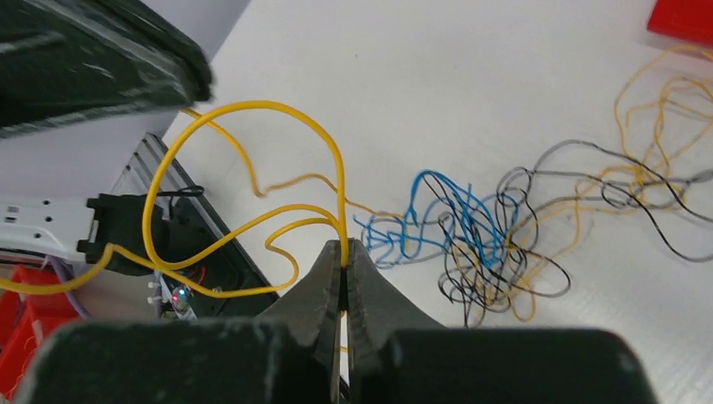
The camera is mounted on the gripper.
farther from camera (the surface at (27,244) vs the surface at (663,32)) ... The surface at (27,244)
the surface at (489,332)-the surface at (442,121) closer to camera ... The surface at (489,332)
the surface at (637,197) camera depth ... 12 inches
